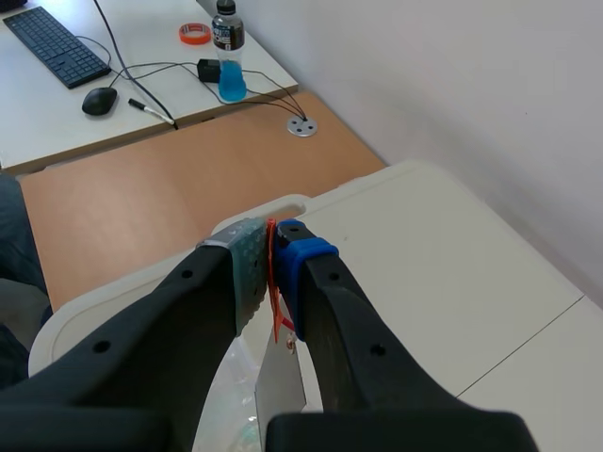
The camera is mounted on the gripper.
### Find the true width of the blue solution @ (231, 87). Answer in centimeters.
Maybe 5.9 cm.

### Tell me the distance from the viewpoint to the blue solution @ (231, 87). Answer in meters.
0.896 m or so.

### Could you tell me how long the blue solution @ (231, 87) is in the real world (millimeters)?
About 91 mm.

